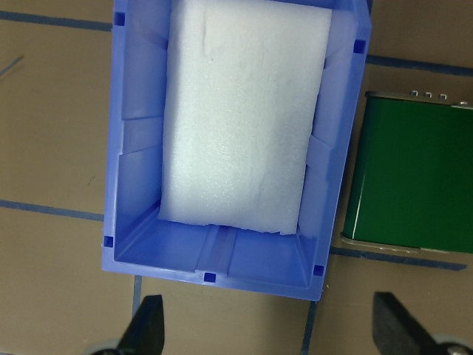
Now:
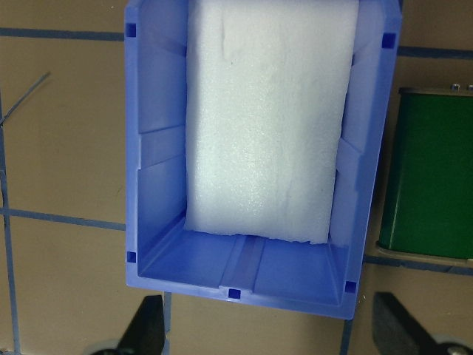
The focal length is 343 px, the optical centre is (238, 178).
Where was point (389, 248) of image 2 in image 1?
[352, 238]
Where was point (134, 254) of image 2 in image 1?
[112, 238]
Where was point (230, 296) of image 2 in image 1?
[205, 279]
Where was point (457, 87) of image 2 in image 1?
[416, 93]
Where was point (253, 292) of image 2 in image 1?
[227, 276]
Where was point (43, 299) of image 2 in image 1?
[6, 291]
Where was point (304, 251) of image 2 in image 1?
[275, 240]
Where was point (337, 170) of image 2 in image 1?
[307, 165]
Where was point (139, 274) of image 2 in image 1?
[115, 259]
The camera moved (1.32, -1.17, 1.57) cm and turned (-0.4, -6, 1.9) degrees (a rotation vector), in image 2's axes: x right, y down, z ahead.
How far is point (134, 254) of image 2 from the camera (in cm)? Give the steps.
Match in image 1: (112, 238)
Lens distortion: small
Without the rotation = (112, 238) rotated by (0.4, 6, -1.9) degrees = (153, 237)
Parallax in x = 153 - 134 = 19 px
Pixels from centre = 153 - 238 = -85 px
Depth = (focal length × move right - pixels from centre × move ahead) / parallax = (343 × 1.32 - (-85) × 1.57) / 19 = (452.76 - (-133.45)) / 19 = 586.21 / 19 = 30.9 cm
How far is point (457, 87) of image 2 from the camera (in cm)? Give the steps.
Match in image 1: (416, 93)
Lens distortion: small
Without the rotation = (416, 93) rotated by (0.4, 6, -1.9) degrees = (462, 78)
Parallax in y = 78 - 87 = -9 px, too small to triangulate
Depth ≈ 30.9 cm
